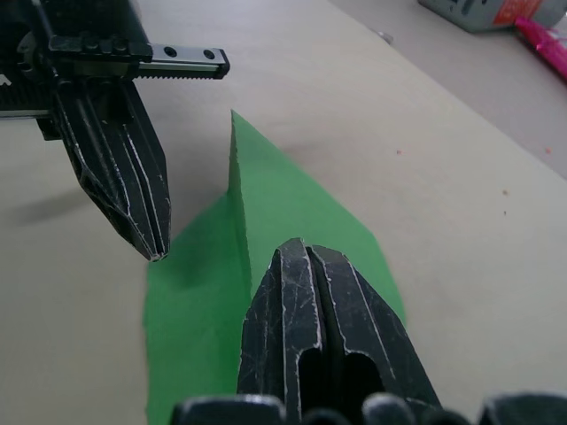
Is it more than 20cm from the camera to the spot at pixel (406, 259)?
no
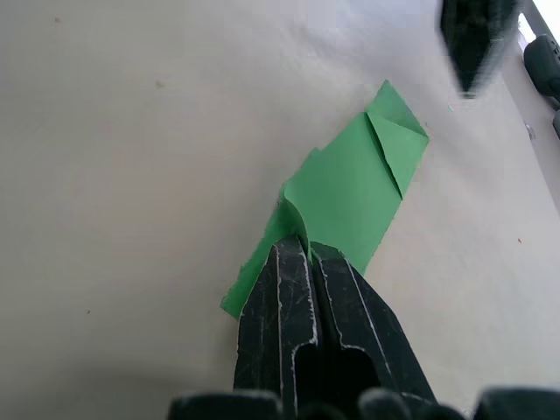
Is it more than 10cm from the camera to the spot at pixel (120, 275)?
no
